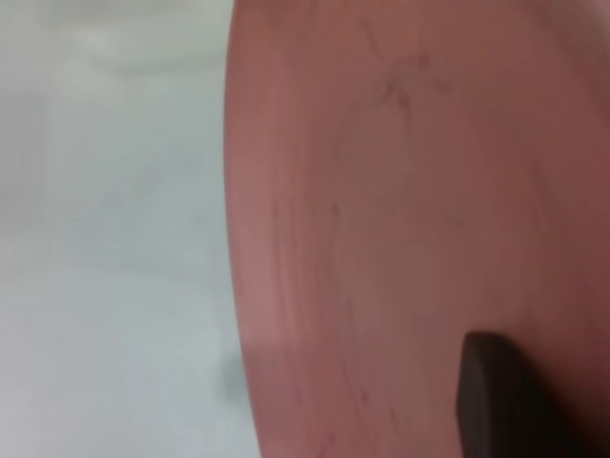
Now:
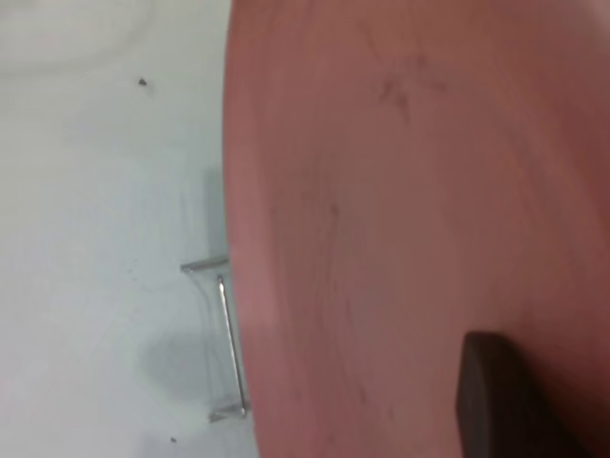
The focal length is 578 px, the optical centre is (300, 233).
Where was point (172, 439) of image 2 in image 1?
hidden
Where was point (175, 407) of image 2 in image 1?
hidden
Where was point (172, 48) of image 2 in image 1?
out of view
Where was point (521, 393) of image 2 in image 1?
on the gripper
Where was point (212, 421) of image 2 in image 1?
hidden
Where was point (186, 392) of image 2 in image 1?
hidden
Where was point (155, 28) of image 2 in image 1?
out of view
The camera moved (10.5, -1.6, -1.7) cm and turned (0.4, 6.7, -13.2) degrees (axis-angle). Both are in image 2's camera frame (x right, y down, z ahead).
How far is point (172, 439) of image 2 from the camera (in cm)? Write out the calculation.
Same point in image 1: hidden, so can't triangulate
Depth ≈ 33.2 cm
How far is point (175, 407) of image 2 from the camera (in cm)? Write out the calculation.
Same point in image 1: hidden, so can't triangulate
Depth ≈ 33.6 cm
